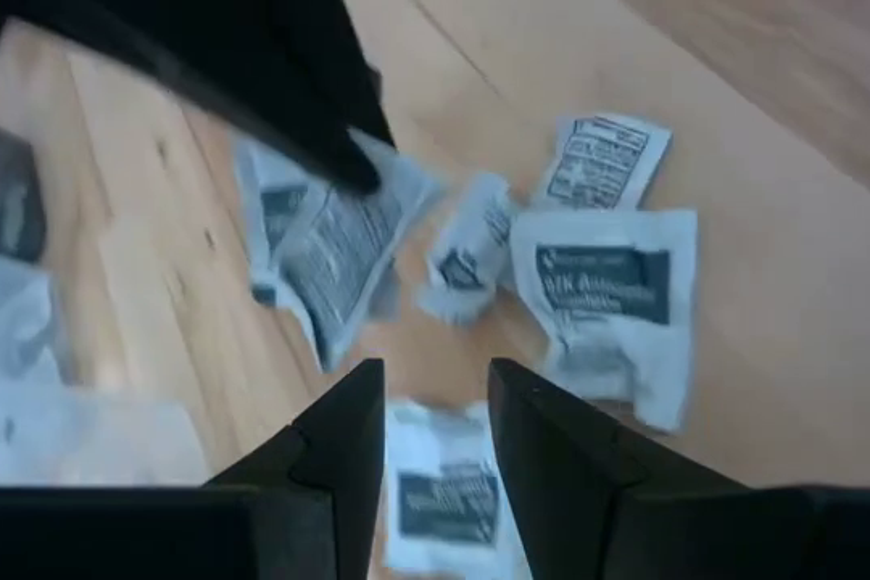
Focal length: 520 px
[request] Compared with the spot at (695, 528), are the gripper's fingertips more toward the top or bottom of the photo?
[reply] top
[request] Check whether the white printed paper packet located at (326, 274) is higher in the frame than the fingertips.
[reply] yes
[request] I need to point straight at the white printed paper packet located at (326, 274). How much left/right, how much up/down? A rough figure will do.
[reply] 24 mm to the left / 21 mm up
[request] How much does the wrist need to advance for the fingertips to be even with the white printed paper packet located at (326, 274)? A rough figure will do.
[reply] approx. 11 mm
